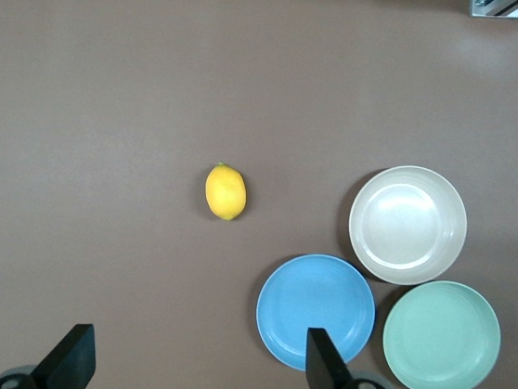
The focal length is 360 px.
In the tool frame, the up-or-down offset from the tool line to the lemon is 5.6 centimeters up.
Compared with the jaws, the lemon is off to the right.
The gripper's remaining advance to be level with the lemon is 39.6 centimeters.
